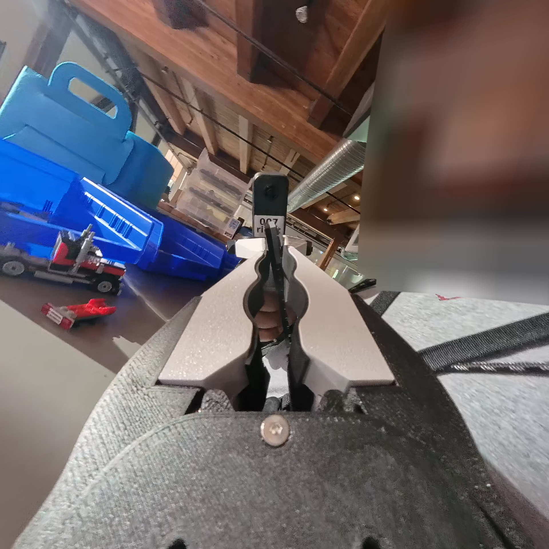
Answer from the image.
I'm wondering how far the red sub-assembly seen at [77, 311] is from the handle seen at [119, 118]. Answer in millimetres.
586 mm
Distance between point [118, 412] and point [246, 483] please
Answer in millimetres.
37 mm
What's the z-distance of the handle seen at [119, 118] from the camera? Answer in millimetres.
574 mm
